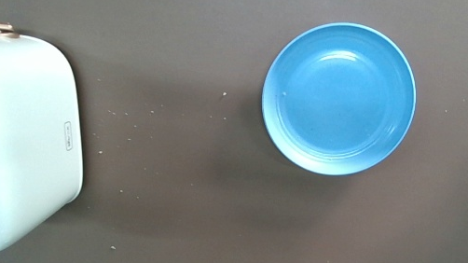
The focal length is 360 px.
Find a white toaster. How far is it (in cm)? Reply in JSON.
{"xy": [27, 126], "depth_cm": 38.1}
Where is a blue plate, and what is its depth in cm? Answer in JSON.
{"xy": [340, 89], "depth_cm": 47.7}
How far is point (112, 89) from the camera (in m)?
0.484
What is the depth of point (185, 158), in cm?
51.6
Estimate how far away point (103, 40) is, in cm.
46.3
